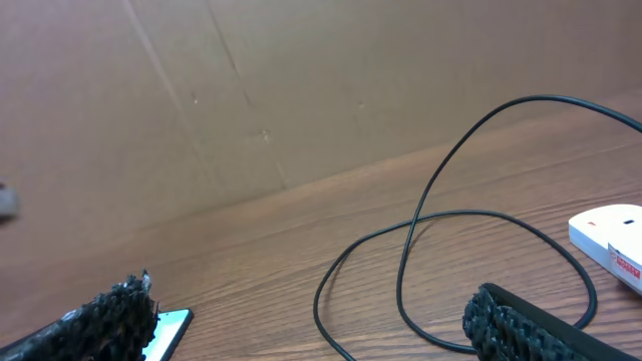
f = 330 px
1. If I crop the image to keep only what lies left of the gripper, will the phone seen at x=175, y=320 still be in the crop?
yes
2. In a mirrored copy of this image, which would be further left, the white adapter seen at x=605, y=229 or the phone seen at x=175, y=320?
the white adapter
3. Once the picture is rotated 180 degrees, which would have the smaller top-origin y pixel value, the white adapter seen at x=605, y=229 or the phone seen at x=175, y=320?
the phone
4. To get the white adapter seen at x=605, y=229 out of the picture by the shortest sideways route, do I slide it right or left?
right
5. Working up from the photo's lower edge, would the white adapter seen at x=605, y=229 be met later than the phone seen at x=175, y=320?
yes
